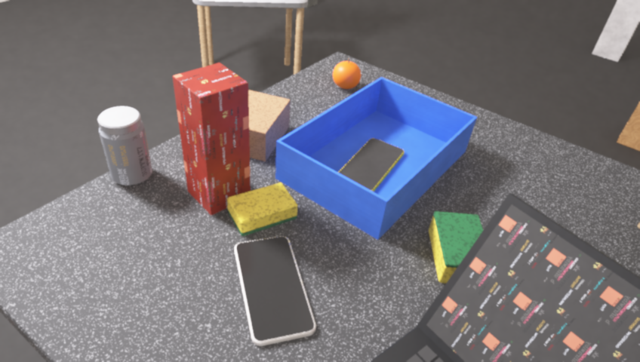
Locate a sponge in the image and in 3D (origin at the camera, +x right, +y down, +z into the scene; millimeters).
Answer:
(262, 209), at (-82, 40, 671)

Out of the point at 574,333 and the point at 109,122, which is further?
the point at 109,122

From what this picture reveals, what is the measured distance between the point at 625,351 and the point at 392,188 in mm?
403

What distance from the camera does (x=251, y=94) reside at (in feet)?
2.806

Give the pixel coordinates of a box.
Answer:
[213, 134]

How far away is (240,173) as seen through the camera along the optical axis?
688mm

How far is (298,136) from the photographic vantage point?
2.491ft

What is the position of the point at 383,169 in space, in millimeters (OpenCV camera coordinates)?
(106, -20, 794)

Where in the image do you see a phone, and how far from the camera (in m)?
(372, 164), 0.803 m

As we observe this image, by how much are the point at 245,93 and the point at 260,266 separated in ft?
0.745

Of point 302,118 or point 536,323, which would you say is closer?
point 536,323

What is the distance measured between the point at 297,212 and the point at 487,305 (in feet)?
1.012

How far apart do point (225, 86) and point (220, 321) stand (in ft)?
0.945

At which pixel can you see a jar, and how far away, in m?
[124, 145], 0.677 m

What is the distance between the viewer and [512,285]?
498 mm

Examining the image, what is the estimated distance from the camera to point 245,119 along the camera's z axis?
2.089 ft

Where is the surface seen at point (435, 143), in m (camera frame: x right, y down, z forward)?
(0.216, -0.070, 0.881)

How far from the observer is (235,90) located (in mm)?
598

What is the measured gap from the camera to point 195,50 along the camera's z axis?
2450 millimetres

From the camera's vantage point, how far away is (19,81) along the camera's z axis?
6.810ft

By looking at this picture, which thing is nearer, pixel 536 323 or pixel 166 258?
pixel 536 323
